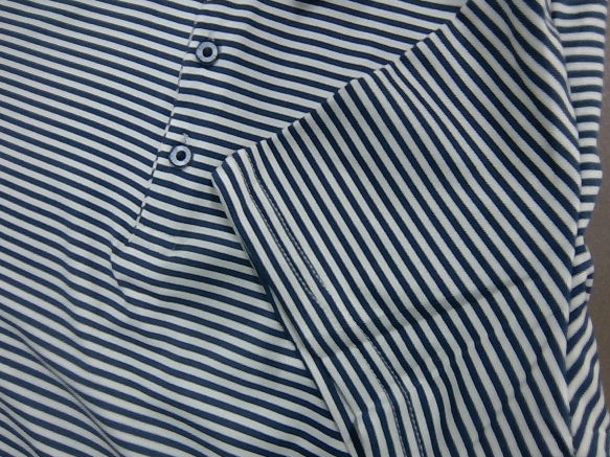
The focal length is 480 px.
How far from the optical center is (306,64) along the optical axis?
21.9cm

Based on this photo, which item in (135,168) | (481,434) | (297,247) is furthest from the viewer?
(135,168)

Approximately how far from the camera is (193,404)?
0.688ft

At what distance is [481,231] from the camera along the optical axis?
0.636 feet

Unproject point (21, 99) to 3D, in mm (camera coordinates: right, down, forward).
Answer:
(-143, -65, 246)

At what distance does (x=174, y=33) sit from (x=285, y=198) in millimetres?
100

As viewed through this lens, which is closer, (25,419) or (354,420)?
(354,420)

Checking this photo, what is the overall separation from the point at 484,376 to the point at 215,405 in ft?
0.366

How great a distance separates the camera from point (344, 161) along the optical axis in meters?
0.211

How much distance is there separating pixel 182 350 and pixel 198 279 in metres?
0.032

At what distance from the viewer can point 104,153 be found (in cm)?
23.3

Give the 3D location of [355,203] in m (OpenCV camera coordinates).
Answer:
(0.022, -0.011, 0.209)

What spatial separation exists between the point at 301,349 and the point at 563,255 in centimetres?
11.0

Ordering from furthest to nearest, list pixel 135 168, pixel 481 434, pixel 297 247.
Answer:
1. pixel 135 168
2. pixel 297 247
3. pixel 481 434

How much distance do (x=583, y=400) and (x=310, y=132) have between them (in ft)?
0.489

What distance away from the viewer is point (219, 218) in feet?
0.712

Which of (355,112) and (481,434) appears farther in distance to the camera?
(355,112)

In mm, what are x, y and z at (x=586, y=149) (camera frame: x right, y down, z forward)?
(109, -31, 185)

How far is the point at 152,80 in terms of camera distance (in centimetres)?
23.3

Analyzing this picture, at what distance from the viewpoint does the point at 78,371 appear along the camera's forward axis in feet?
0.724

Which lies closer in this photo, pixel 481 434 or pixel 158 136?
pixel 481 434

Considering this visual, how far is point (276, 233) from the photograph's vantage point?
0.211 m

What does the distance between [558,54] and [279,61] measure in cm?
11.6
